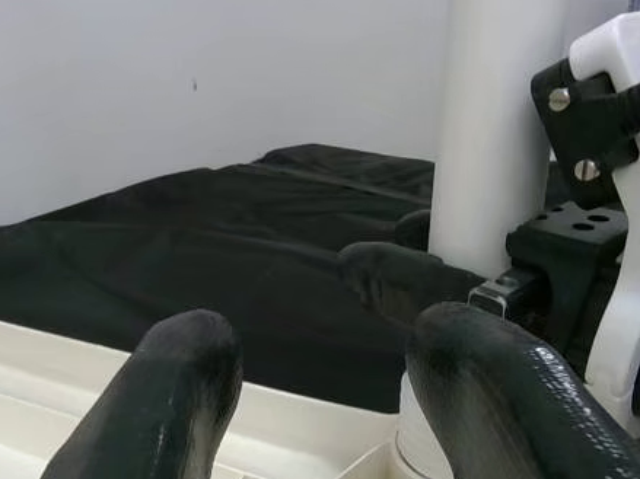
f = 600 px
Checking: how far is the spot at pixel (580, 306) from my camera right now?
The camera is 164 mm from the spot at pixel (580, 306).
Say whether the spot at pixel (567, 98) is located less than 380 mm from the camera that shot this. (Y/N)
Y
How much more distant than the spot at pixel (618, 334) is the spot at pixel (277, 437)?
It's 127 mm farther away.
